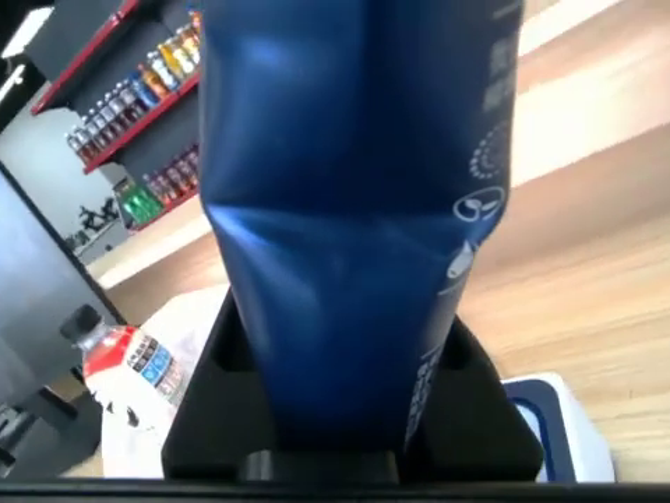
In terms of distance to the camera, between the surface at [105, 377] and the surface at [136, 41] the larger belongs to the surface at [136, 41].
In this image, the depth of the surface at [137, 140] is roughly 224 centimeters.
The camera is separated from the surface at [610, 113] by 45 centimeters.
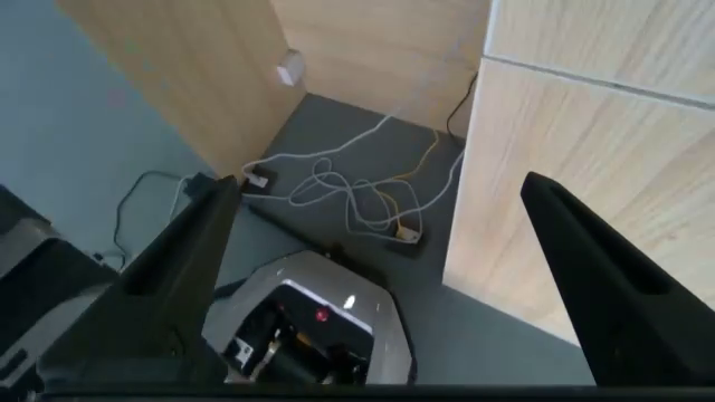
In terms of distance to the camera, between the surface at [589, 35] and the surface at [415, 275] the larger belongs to the surface at [415, 275].
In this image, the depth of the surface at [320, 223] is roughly 122 centimeters.
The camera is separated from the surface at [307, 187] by 127 centimeters.
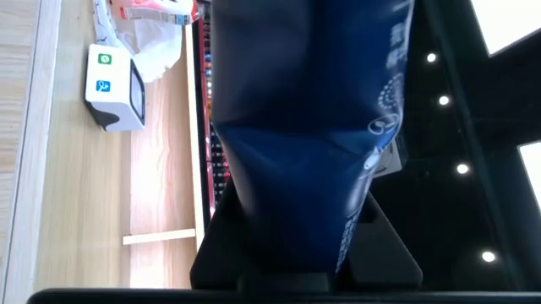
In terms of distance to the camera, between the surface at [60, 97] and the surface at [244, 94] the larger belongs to the surface at [60, 97].
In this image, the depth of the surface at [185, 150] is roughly 81 centimeters.
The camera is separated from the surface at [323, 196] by 6 centimeters.
